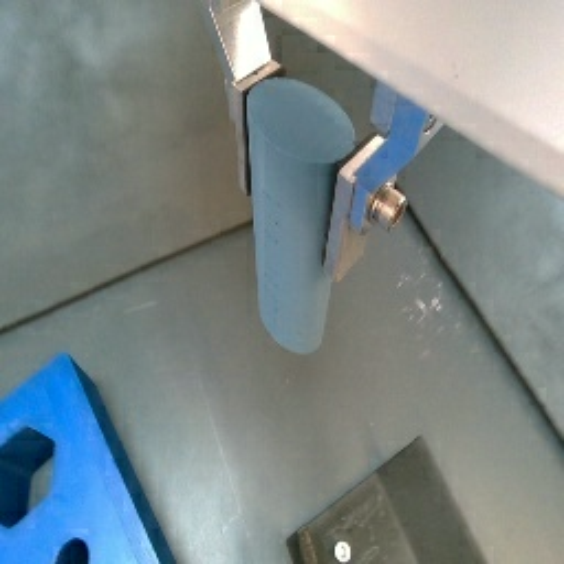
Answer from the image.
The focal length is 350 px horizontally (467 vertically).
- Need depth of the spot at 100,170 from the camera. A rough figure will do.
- 29 cm.
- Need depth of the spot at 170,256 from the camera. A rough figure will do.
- 33 cm.
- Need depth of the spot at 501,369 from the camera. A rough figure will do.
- 30 cm.
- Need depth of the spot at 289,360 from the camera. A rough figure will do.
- 30 cm.
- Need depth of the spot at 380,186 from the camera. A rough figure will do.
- 10 cm.
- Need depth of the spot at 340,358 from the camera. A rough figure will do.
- 30 cm.
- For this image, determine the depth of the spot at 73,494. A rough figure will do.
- 20 cm.
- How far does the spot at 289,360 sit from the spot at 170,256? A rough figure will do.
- 14 cm.
